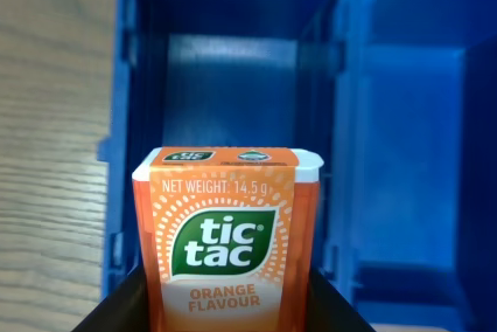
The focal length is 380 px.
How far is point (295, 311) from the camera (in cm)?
7.7
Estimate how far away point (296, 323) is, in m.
0.077
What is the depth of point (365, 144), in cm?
23.0
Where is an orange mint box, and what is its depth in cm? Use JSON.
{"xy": [230, 248], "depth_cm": 7.6}
